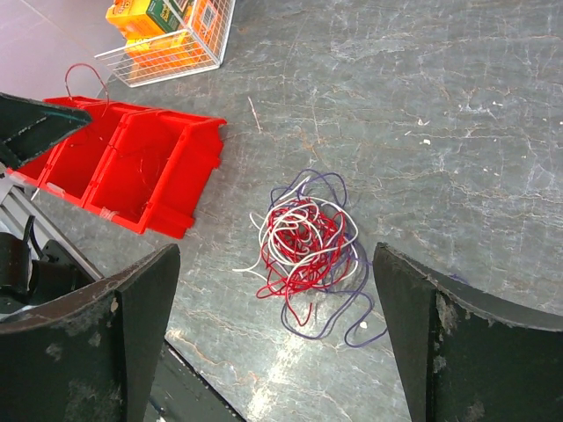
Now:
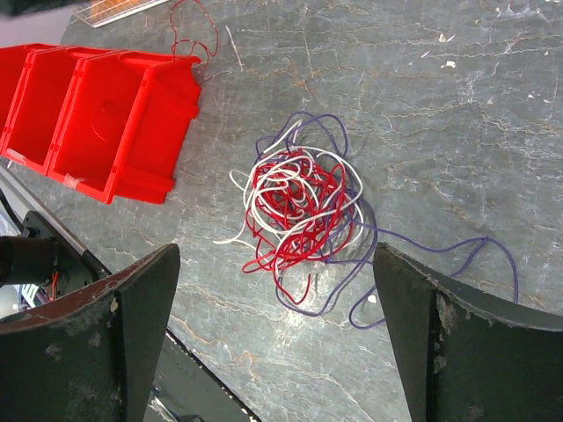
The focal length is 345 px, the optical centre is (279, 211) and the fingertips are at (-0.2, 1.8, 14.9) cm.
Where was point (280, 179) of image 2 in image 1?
[291, 221]
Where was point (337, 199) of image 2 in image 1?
[337, 240]
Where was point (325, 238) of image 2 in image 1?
[327, 271]
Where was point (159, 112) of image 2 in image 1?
[190, 162]
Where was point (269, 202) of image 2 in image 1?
[282, 239]
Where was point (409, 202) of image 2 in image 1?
[395, 245]
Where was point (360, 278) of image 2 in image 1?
[353, 307]
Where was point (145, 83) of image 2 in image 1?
[183, 137]
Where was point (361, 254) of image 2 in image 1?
[355, 287]
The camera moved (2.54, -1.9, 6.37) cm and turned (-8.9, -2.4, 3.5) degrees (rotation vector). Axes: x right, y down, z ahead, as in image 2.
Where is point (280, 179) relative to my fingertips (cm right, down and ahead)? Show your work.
Match in image 1: (291, 221)
Lens distortion: small
Corrected for the turn = (291, 221) rotated by (8.9, 2.4, -3.5) degrees = (305, 166)
Parallax in x = 305 - 280 = 25 px
Pixels from centre = 305 - 279 = 26 px
Depth = (focal length * move right - pixels from centre * move ahead) / parallax = (345 * 2.54 - 26 * 6.37) / 25 = (876.3 - 165.62) / 25 = 710.68 / 25 = 28.4 cm
Right of the camera = (x - centre x) * depth / focal length = (280 - 279) * 28.4 / 345 = 0.1 cm
Down from the camera = (y - centre y) * depth / focal length = (179 - 211) * 28.4 / 345 = -2.6 cm
From the fingertips = (right, down, depth) - fingertips = (0.1, -2.6, 28.4) - (-0.2, 1.8, 14.9) = (0.3, -4.4, 13.5) cm
Would closing now pinch that exact spot? no
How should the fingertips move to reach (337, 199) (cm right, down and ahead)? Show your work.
Match in image 1: (337, 240)
Lens distortion: small
Corrected for the turn = (337, 240) rotated by (8.9, 2.4, -3.5) degrees = (352, 182)
Parallax in y = 182 - 199 = -17 px
Pixels from centre = 182 - 211 = -29 px
Depth = (focal length * move down - pixels from centre * move ahead) / parallax = (345 * (-1.9) - (-29) * 6.37) / (-17) = (-655.5 - (-184.73)) / (-17) = -470.77 / (-17) = 27.7 cm
Right of the camera = (x - centre x) * depth / focal length = (337 - 279) * 27.7 / 345 = 4.7 cm
Down from the camera = (y - centre y) * depth / focal length = (199 - 211) * 27.7 / 345 = -1.0 cm
From the fingertips = (right, down, depth) - fingertips = (4.7, -1.0, 27.7) - (-0.2, 1.8, 14.9) = (4.9, -2.8, 12.8) cm
Would closing now pinch that exact spot? no
